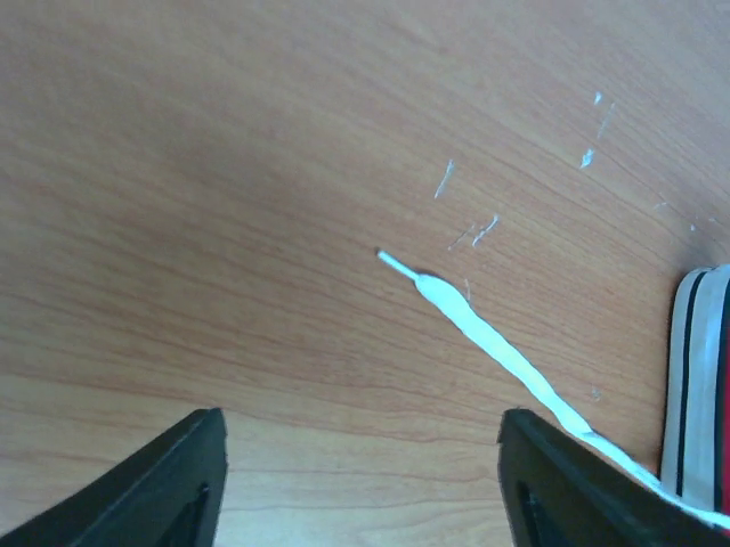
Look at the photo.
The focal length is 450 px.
Measure the sideways offset of the shoe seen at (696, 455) from the jaws.
right by 169 mm

How much further along its pointing direction must the tool tip go to reach the level of the shoe?
about 94 mm

As viewed from the wrist camera, by how much is the shoe above or below the gripper's line?
down by 105 mm

